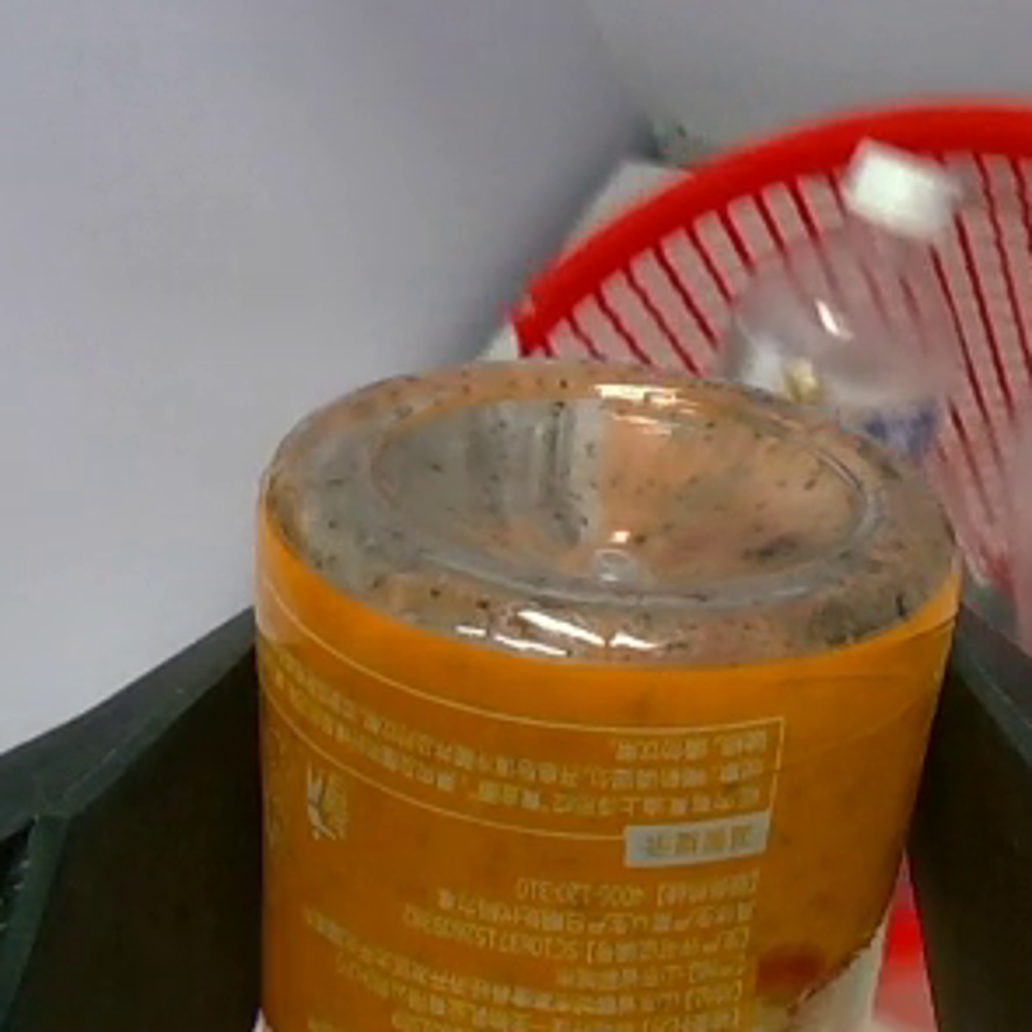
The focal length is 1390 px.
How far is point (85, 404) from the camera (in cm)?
61.3
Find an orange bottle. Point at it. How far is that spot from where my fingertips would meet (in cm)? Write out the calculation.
Where the fingertips would meet: pixel (602, 623), depth: about 14.9 cm
Orange bottle: pixel (610, 624), depth: about 9.4 cm
Ahead = object depth - fingertip depth = 9.4 - 14.9 = -5.5 cm
Right of the fingertips: about 0.2 cm
Down from the fingertips: about -0.7 cm
Total distance = sqrt(ahead^2 + right^2 + down^2) = sqrt((-5.5)^2 + 0.2^2 + (-0.7)^2) = 5.5 cm
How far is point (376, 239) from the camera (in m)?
0.71
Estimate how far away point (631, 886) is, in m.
0.10
